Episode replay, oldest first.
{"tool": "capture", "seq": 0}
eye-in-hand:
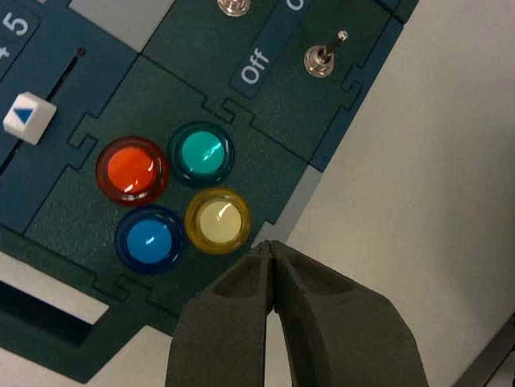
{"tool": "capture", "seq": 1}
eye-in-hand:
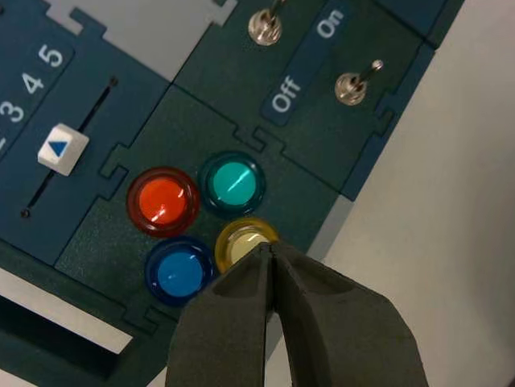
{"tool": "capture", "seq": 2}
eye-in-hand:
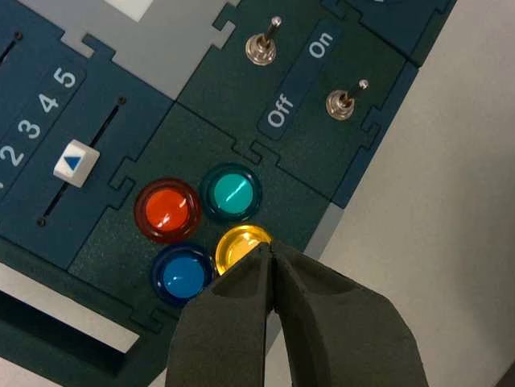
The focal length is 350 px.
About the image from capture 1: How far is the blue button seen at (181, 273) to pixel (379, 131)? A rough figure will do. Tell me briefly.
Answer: Around 12 cm.
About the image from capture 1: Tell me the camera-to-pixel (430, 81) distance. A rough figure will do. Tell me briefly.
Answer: Approximately 30 cm.
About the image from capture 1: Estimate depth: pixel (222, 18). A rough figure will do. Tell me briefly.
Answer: The camera is 17 cm from pixel (222, 18).
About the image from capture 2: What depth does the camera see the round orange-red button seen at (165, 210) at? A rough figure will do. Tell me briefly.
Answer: Looks like 17 cm.
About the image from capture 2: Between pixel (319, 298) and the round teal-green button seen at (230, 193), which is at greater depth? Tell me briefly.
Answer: The round teal-green button seen at (230, 193) sits farther back.
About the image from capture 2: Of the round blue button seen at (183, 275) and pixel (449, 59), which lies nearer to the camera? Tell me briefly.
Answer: The round blue button seen at (183, 275) is in front.
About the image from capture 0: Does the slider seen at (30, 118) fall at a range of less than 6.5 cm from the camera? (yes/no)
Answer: No.
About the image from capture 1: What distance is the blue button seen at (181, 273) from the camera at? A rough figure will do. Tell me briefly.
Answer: Roughly 15 cm from the viewpoint.
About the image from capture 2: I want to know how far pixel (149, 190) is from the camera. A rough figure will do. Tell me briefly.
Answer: Roughly 17 cm from the viewpoint.
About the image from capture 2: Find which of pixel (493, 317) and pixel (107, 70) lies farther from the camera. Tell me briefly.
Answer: Pixel (493, 317) is deeper.
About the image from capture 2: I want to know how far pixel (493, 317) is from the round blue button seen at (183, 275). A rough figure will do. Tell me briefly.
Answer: Close to 30 cm.
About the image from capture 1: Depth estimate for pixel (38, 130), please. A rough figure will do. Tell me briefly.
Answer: The camera is 15 cm from pixel (38, 130).
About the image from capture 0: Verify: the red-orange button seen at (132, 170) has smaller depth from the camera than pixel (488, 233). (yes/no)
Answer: Yes.
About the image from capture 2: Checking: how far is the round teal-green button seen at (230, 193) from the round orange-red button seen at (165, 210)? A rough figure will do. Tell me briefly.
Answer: That's roughly 3 cm.
